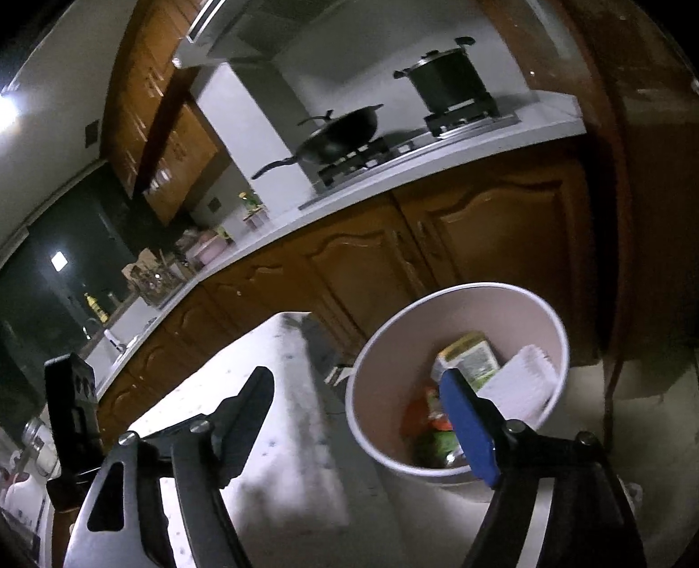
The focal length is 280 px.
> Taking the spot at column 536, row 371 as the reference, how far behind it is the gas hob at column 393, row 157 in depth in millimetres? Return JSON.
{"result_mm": 493}
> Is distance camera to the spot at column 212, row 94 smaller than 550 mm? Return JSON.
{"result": false}
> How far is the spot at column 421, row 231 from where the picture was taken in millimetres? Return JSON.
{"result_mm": 656}
